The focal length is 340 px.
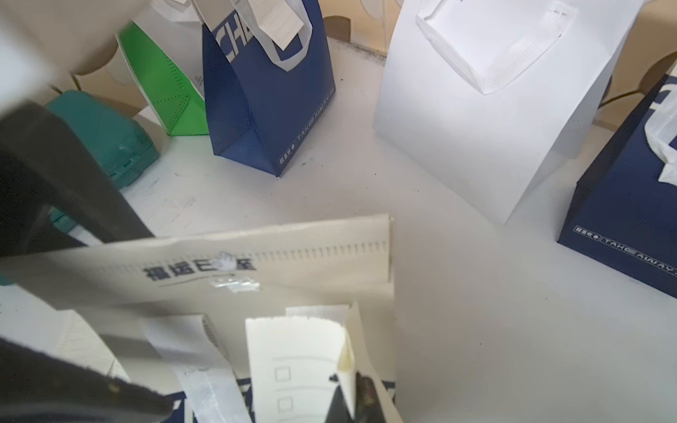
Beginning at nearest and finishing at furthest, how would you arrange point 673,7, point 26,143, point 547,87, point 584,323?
point 26,143 < point 547,87 < point 584,323 < point 673,7

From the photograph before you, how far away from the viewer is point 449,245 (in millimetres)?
396

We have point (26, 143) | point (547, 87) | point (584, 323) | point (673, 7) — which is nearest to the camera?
point (26, 143)

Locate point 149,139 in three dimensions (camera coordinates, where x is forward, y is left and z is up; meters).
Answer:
(0.495, 0.272, 0.098)

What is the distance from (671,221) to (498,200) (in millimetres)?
149

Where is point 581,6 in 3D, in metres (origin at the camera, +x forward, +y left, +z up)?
(0.280, -0.208, 0.163)

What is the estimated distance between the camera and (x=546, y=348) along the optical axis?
1.069ft

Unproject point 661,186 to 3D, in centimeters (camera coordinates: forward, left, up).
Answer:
(29.0, -28.8, 2.0)

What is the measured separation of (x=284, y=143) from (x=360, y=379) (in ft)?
1.313

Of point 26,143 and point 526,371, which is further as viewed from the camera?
point 526,371

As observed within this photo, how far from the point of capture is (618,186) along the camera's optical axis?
0.309m

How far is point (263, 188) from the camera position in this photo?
1.555ft

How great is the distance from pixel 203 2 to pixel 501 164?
330mm

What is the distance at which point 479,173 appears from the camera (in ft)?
1.267

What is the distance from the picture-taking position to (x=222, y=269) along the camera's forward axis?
0.381ft

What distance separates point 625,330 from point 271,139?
43.4cm

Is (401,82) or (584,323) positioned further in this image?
(401,82)

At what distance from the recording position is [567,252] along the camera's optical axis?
14.81 inches

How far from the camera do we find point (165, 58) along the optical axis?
45.5cm

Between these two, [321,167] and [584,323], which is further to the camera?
[321,167]

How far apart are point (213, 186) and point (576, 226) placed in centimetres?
45.6

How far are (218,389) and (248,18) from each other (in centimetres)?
31.5

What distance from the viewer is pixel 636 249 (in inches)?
13.05
